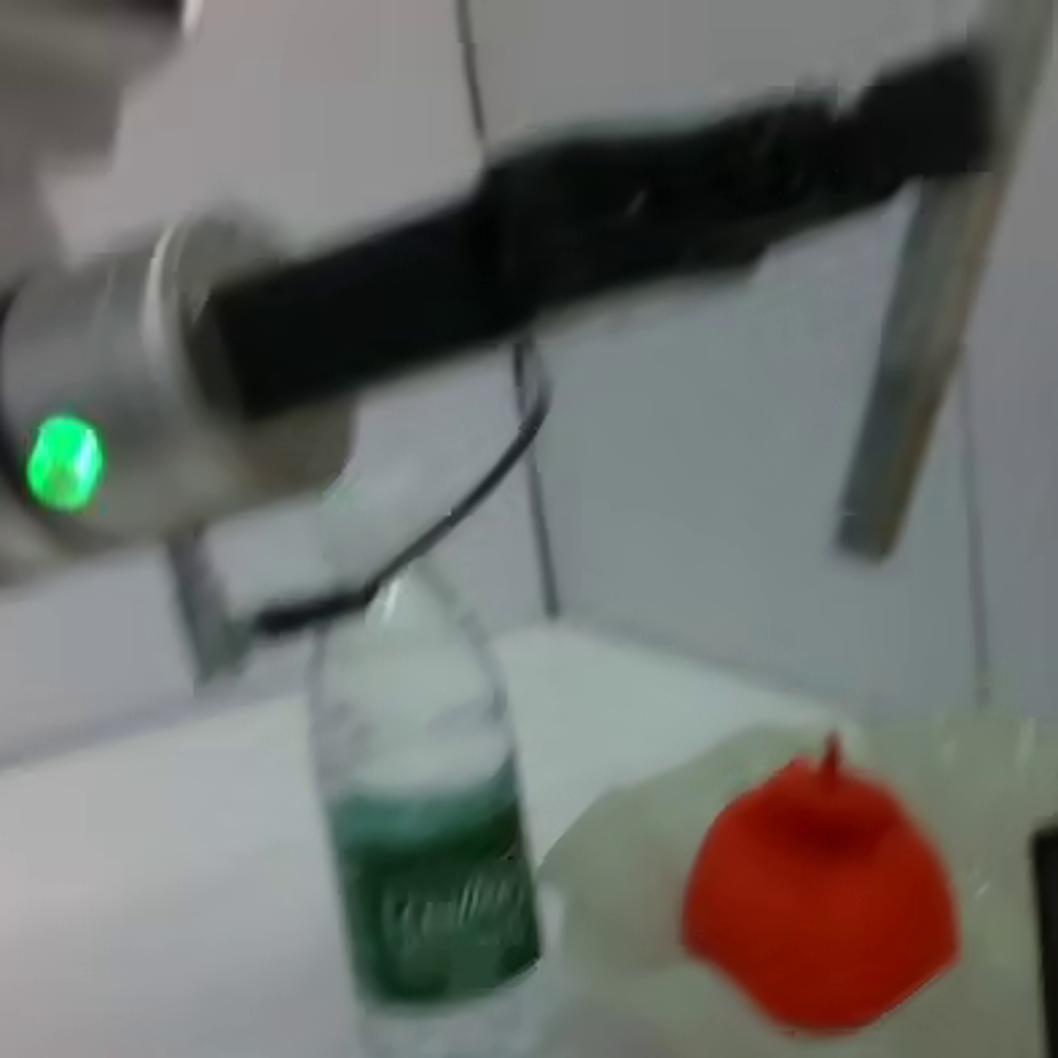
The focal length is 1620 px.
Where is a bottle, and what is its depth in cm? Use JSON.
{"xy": [406, 699], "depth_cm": 46.7}
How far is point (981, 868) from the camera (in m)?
0.569
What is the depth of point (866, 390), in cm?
71.5
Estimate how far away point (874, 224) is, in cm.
68.2
